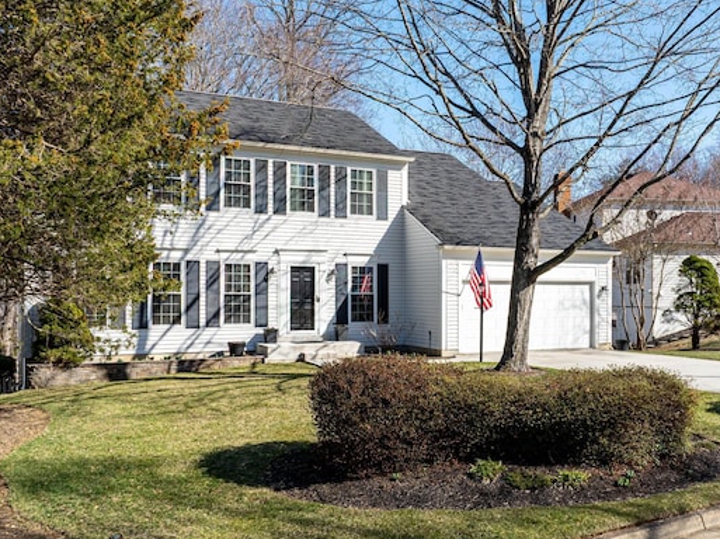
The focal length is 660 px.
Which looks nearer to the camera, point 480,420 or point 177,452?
point 480,420

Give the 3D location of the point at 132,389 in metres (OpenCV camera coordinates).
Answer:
(-4.47, 2.36, 12.98)

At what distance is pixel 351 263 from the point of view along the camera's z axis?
19382 millimetres

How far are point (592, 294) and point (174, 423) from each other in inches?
596

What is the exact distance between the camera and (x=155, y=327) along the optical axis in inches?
670

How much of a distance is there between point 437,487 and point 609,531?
1.57 m

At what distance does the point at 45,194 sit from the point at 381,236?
1396 cm

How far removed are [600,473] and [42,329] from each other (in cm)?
683

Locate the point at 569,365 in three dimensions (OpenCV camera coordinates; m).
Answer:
(5.15, 2.37, 16.33)

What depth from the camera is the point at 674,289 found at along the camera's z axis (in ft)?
81.3

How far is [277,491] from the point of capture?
6488 mm

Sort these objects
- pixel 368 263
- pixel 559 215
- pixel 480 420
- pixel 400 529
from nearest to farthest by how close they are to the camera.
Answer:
1. pixel 400 529
2. pixel 480 420
3. pixel 368 263
4. pixel 559 215

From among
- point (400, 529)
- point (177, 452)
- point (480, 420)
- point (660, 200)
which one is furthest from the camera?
point (660, 200)

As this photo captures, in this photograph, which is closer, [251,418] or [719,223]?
[251,418]

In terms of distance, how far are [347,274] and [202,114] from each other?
11222 millimetres

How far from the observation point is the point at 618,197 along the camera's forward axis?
30119mm

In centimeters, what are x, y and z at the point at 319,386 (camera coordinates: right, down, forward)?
(-42, 121, 681)

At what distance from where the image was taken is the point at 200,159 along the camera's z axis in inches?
325

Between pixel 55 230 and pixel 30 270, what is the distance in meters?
1.19

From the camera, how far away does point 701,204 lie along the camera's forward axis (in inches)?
1067

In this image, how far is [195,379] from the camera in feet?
46.5

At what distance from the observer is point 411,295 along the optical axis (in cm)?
1979

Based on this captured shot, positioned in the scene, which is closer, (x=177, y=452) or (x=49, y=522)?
(x=49, y=522)
